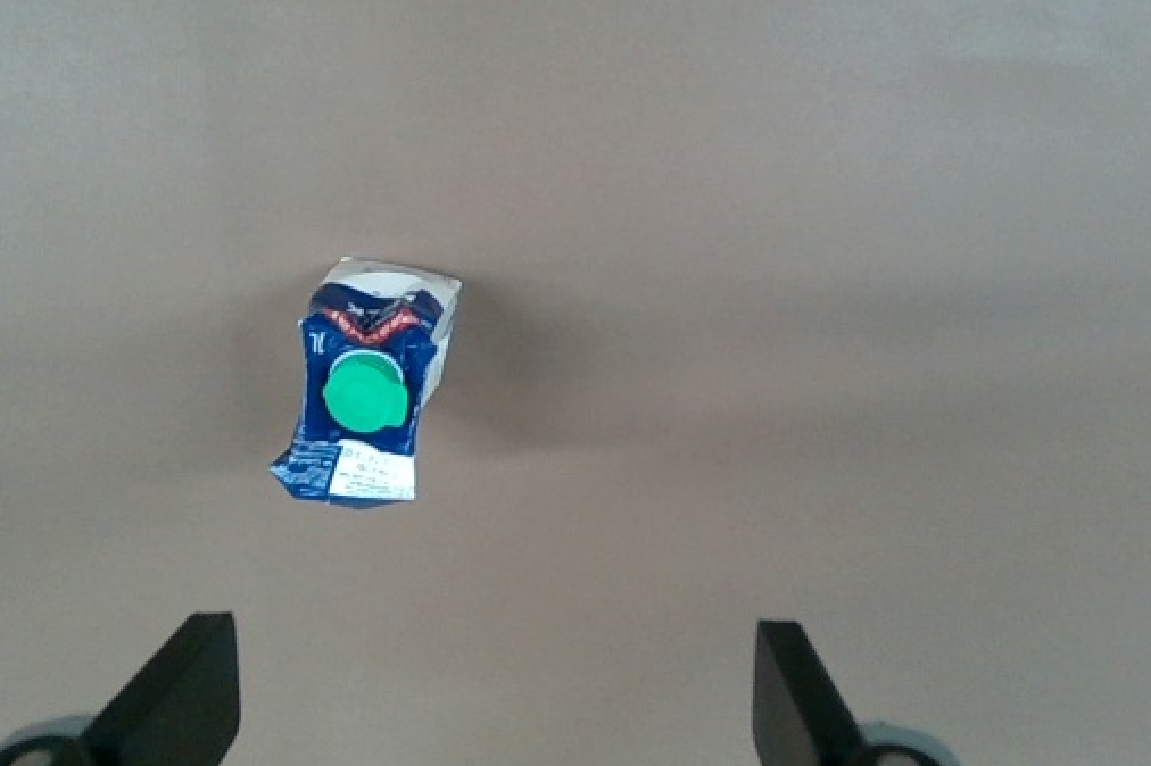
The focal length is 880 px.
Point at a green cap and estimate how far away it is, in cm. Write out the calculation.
Location: (367, 398)
Edges: (353, 353), (375, 429)
Span in the image = √((375 − 353)² + (429 − 353)²) = 79 px
Physical span ≈ 3.3 cm
Distance from the camera = focal length × physical span ÷ span in the image = 880 × 3.3 ÷ 79 = 36.8 cm
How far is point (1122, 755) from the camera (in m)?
0.668
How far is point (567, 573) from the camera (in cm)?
59.6
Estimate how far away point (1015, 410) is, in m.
0.599
